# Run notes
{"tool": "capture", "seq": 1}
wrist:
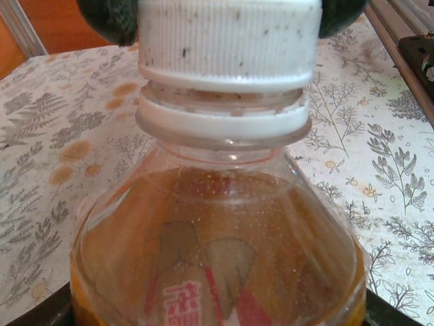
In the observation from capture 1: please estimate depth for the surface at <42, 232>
Around 10.6 in.

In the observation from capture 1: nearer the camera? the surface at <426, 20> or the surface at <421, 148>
The surface at <421, 148>.

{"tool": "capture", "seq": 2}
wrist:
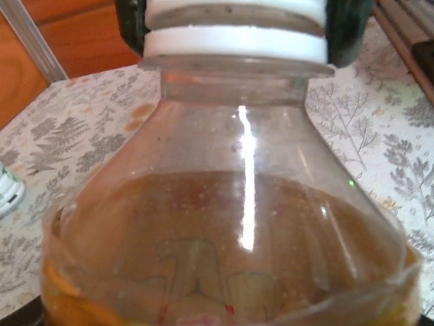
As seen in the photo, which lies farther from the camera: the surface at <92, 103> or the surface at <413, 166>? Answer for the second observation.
The surface at <92, 103>.

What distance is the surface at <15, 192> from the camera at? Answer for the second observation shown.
Around 14.5 in.

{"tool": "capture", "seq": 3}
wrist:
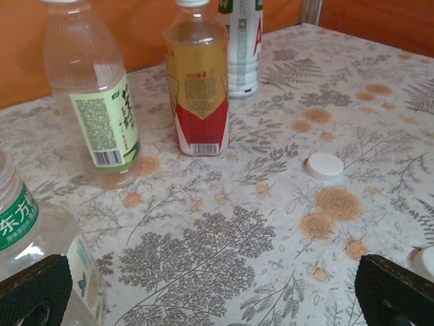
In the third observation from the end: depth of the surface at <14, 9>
Around 25.7 in.

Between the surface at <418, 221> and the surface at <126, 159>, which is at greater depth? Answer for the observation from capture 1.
The surface at <126, 159>.

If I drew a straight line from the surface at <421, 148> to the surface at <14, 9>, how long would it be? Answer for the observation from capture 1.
Around 32.1 in.

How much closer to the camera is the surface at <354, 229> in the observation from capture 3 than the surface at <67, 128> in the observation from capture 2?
8.8 in.

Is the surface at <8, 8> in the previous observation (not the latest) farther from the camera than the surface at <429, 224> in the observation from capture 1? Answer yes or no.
Yes.

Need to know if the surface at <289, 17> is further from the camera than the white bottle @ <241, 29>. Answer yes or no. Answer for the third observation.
Yes.

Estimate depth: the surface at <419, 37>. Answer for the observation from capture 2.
Around 16.6 in.

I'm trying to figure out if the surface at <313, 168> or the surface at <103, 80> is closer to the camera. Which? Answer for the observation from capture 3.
The surface at <103, 80>.

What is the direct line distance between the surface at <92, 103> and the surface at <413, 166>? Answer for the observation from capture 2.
Around 20.3 in.

